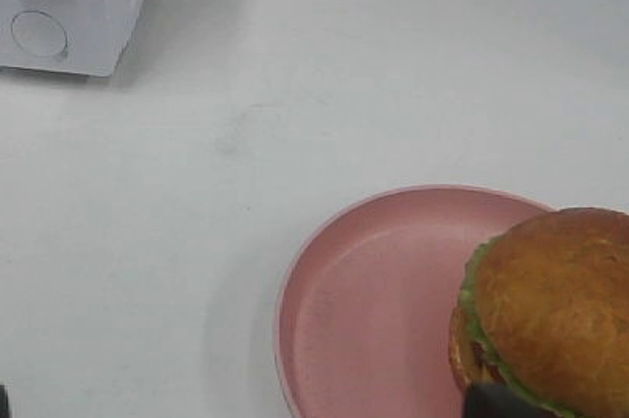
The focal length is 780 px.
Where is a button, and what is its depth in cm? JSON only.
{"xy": [41, 38], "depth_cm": 50.4}
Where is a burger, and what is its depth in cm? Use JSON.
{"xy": [586, 311], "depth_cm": 30.9}
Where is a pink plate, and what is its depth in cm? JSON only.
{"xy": [367, 300], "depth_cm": 41.7}
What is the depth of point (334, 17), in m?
0.600
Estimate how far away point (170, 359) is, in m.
0.400
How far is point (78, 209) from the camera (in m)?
0.465
